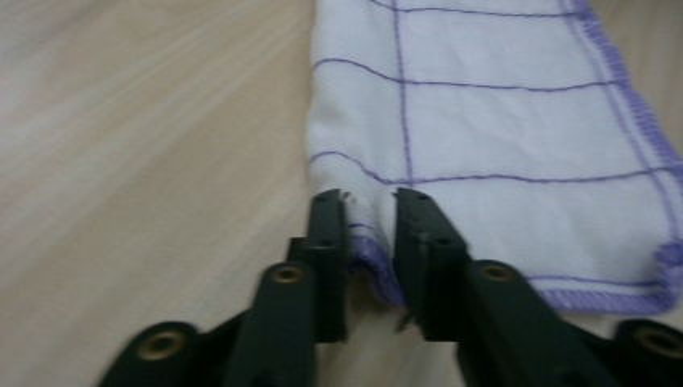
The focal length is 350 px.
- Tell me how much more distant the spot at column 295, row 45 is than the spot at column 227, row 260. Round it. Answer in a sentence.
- It's 5 centimeters deeper.
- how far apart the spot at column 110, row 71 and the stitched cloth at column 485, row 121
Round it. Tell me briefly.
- 15 centimeters
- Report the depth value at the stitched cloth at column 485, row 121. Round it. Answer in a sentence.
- I'd estimate 13 centimeters.
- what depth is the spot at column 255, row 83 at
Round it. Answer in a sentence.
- The spot at column 255, row 83 sits about 15 centimeters away.
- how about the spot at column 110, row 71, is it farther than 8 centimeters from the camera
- yes
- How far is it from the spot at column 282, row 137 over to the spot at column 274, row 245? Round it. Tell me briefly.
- Around 4 centimeters.
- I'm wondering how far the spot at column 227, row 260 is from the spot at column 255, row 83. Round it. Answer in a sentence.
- My estimate is 8 centimeters.
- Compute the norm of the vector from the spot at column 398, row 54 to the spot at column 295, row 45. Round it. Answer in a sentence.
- I get 5 centimeters.
